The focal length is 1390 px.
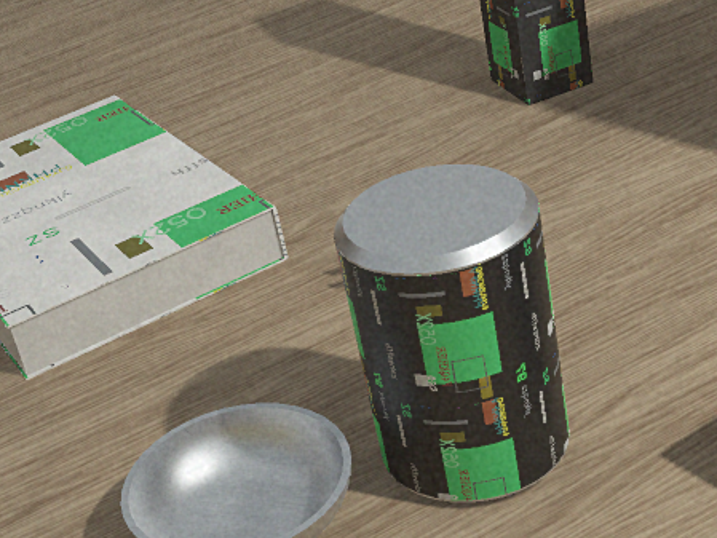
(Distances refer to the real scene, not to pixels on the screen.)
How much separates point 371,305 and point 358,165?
303 mm

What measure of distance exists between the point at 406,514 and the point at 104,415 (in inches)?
6.38

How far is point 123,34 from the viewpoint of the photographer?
1.049 m

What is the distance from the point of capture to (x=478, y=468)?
0.516 metres

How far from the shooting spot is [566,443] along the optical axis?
54.0cm

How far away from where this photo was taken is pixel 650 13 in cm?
89.3

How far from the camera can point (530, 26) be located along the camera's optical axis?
789 mm

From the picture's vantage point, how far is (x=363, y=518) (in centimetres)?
53.4

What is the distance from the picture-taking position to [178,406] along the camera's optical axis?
2.025 feet

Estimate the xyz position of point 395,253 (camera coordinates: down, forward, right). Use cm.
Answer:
(-0.6, 48.0, 1.3)

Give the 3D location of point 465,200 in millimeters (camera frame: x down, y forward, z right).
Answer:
(-25, 503, 38)

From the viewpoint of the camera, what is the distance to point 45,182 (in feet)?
2.526

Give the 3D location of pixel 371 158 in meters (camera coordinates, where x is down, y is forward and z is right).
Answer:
(-0.063, 0.791, 0.007)

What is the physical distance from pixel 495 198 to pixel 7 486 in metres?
0.249

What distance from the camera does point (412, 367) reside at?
1.632 feet

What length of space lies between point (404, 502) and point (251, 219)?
0.206 metres
